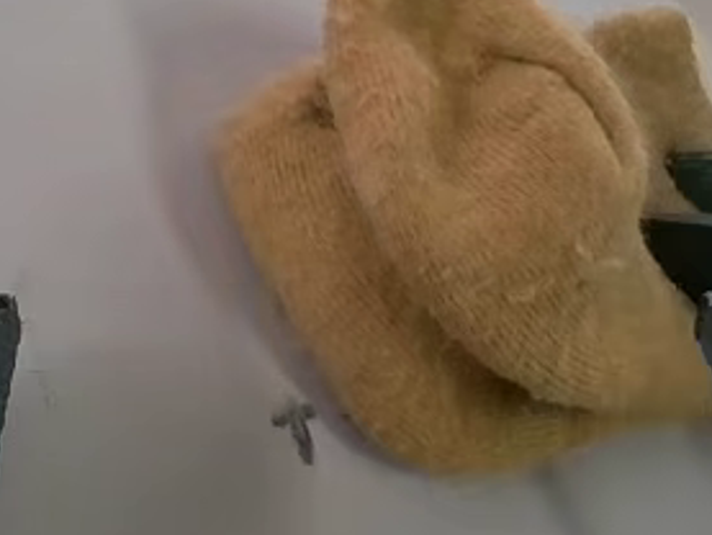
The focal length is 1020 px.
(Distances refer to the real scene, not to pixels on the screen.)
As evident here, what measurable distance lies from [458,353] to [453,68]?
0.043 meters

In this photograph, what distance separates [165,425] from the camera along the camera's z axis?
4.54 inches

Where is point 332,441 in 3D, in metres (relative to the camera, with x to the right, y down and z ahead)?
(-0.003, 0.022, 0.131)

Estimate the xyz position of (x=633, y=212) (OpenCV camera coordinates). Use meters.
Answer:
(0.040, -0.008, 0.151)

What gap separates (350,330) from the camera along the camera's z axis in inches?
5.39

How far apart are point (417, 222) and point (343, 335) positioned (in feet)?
0.059

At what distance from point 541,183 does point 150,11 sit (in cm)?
6.4

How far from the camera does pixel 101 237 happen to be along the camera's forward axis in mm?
124

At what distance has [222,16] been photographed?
0.542ft

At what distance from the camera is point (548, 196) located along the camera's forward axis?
13.9cm

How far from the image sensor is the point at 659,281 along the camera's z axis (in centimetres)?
16.6

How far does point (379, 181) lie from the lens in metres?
0.136

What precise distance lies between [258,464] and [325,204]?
0.039 meters

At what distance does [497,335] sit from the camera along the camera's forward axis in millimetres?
136

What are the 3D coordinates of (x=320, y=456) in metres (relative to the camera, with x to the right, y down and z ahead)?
(-0.005, 0.024, 0.128)

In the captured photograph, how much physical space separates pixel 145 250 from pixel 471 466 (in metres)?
0.053

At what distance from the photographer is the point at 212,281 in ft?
0.433
